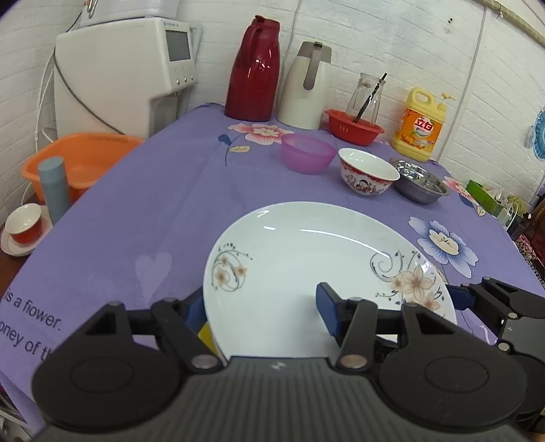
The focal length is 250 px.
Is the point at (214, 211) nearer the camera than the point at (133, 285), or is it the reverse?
The point at (133, 285).
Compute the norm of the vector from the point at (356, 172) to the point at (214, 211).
21.8 cm.
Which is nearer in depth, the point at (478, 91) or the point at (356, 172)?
The point at (356, 172).
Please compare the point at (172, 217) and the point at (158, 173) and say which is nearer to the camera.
The point at (172, 217).
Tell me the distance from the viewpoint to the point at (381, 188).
38.2 cm.
